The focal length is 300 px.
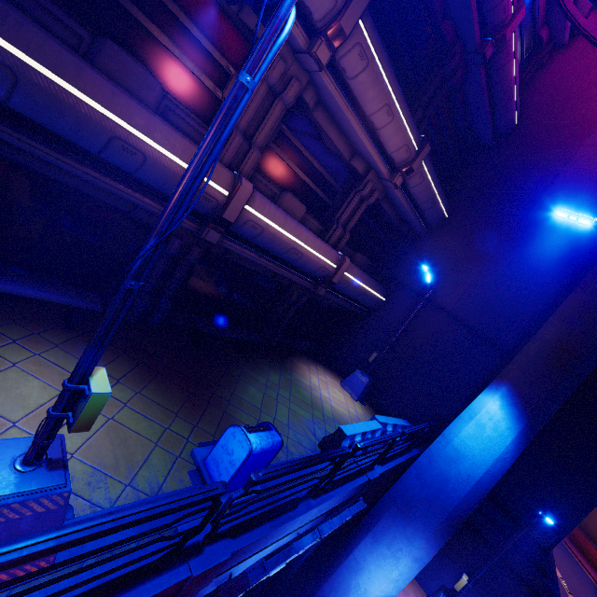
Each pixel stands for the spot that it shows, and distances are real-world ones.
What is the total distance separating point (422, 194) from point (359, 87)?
541 centimetres

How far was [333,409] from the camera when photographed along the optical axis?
35.4 ft

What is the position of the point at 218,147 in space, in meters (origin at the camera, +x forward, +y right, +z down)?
(2.38, -0.64, -1.20)

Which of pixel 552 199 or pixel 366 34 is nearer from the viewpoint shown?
pixel 366 34

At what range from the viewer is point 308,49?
253 inches

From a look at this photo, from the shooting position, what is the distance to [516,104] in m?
12.1

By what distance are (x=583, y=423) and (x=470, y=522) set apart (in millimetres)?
5488

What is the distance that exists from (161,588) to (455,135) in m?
16.3

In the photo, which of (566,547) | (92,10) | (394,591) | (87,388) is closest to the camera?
(87,388)

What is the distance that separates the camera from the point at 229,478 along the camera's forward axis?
4.88m

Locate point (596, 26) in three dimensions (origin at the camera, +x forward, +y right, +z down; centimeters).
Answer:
(945, 944, -861)

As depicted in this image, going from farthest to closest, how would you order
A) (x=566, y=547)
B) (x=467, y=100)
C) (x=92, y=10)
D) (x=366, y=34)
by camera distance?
1. (x=566, y=547)
2. (x=467, y=100)
3. (x=366, y=34)
4. (x=92, y=10)

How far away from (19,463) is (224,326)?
21.7 ft

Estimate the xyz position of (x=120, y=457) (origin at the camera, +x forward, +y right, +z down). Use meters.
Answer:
(4.63, -2.76, 2.47)

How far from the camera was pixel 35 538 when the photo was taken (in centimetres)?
204

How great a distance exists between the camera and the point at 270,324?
38.0 ft

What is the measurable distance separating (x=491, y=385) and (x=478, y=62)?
34.4 ft

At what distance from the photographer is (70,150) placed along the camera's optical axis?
204 inches

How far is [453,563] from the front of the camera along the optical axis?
11523 millimetres

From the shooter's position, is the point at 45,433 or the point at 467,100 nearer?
the point at 45,433

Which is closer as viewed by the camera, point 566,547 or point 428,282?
point 428,282

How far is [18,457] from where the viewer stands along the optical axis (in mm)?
2883

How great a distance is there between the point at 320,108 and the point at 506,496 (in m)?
15.2
